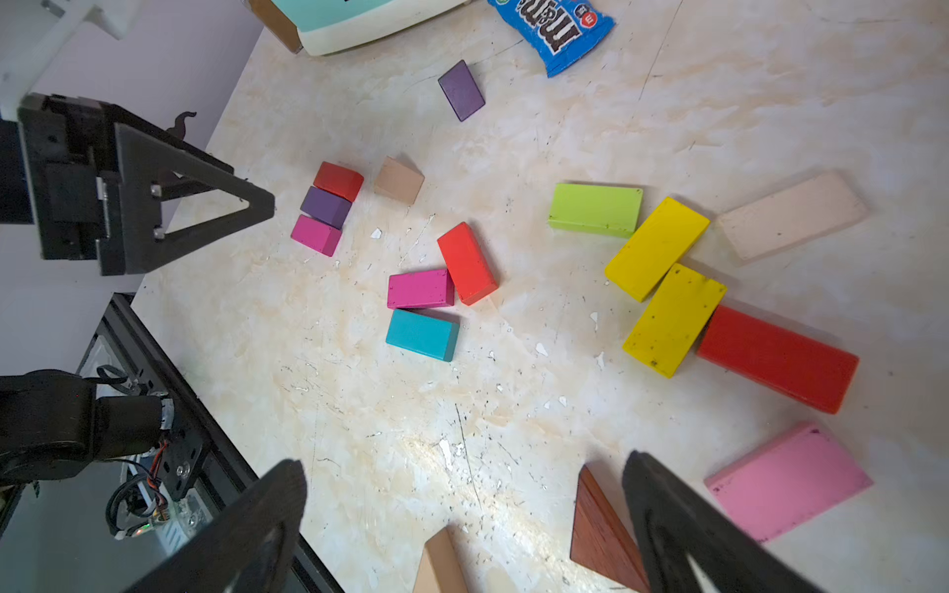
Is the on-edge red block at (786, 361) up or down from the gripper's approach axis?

down

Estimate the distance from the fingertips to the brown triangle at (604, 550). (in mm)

139mm

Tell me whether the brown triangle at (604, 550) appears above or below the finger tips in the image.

below

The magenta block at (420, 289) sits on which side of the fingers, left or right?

left

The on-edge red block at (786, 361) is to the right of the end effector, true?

yep

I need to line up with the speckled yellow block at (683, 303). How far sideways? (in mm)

right by 132mm

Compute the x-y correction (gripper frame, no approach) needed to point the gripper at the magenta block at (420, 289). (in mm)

left by 39mm and down by 44mm

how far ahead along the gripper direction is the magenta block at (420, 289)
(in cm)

19.4cm

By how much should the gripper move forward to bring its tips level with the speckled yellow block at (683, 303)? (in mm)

114mm

